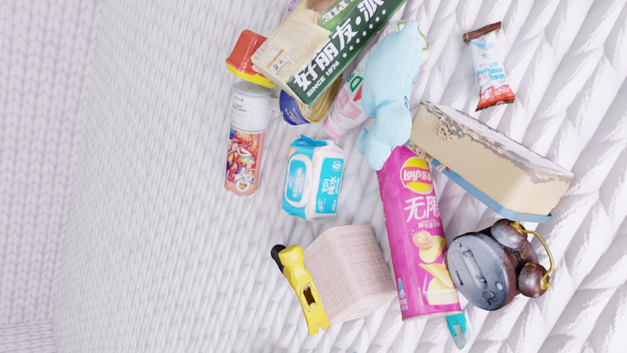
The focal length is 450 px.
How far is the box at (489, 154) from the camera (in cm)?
48.0
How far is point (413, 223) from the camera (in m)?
0.515
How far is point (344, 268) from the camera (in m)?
0.596
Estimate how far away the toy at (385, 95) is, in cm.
53.6
